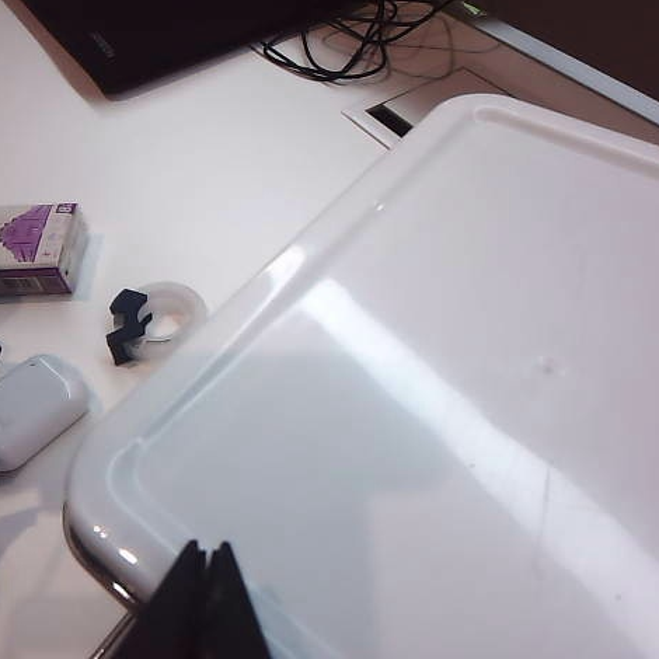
For the fingers to line up with the purple-and-white box at x=9, y=251, the hand should shift one hundred forty-three millimetres left.
In the pointing direction, the distance still to close between the jaws and the purple-and-white box at x=9, y=251 is two hundred sixty millimetres.
